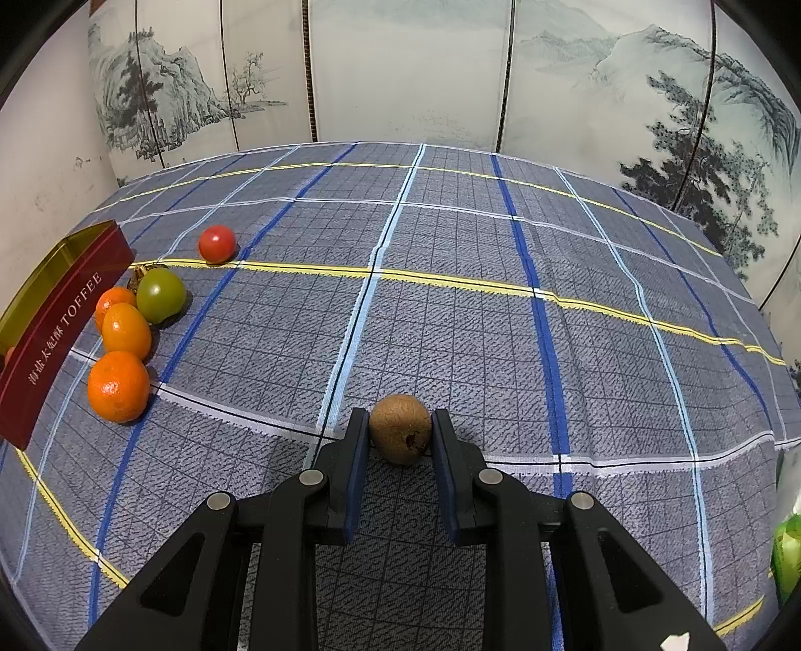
1. The dark brown wrinkled fruit seen at <399, 425> — how wide is it in reality?
25 millimetres
2. I need the actual distance from the dark brown wrinkled fruit seen at <399, 425> to the red tomato seen at <218, 240>, not the on-screen one.
188 millimetres
3. How do the red tomato seen at <218, 240> and the dark brown wrinkled fruit seen at <399, 425> compare, which is closer to the camera?
the dark brown wrinkled fruit
